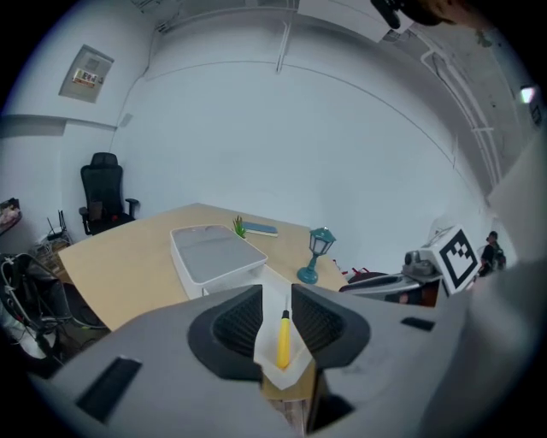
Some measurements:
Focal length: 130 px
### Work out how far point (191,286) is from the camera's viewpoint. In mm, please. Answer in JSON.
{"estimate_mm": 214}

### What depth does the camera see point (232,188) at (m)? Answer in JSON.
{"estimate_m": 1.001}

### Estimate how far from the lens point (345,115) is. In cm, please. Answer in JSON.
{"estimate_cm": 79.8}

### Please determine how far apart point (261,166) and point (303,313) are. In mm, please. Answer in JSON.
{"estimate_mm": 993}

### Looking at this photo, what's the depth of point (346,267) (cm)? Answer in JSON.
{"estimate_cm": 114.4}

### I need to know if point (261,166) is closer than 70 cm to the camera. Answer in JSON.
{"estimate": false}

